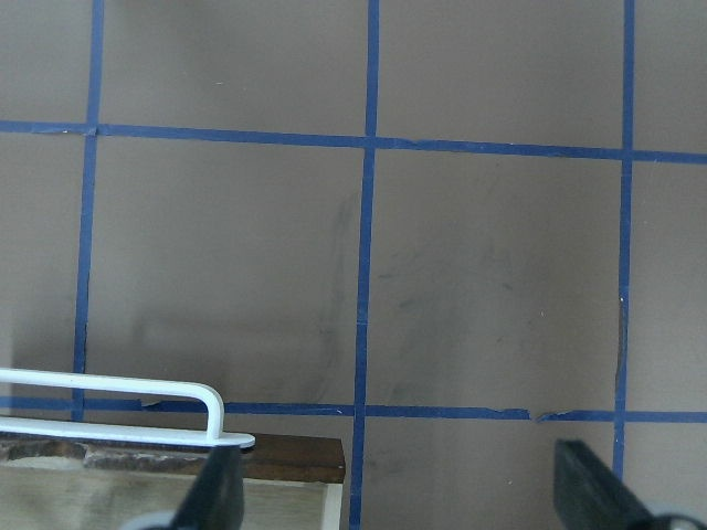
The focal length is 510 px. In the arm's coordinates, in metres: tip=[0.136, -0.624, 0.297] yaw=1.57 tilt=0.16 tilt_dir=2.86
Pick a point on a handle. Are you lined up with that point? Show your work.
Handle: pixel (146, 435)
Where the gripper would land: (356, 351)
Error right in the image ≈ -0.130 m
Error up in the image ≈ -0.030 m
Image right, in the arm's axes = (cos(yaw), sin(yaw)) = (cos(1.57), sin(1.57)) = (0.001, 1.000)
Image up, in the arm's axes = (-sin(yaw), cos(yaw)) = (-1.000, 0.001)
Move = error right * image right + error up * image up = -0.130 * (0.001, 1.000) + (-0.030) * (-1.000, 0.001) = (0.030, -0.130) m
New position = tip + move = (0.136, -0.624) + (0.030, -0.130) = (0.166, -0.754) m
Distance to move = sqrt(0.030^2 + (-0.130)^2) = 0.133 m
Lined up (within 0.02 m)? 0.133 >= 0.02, so no
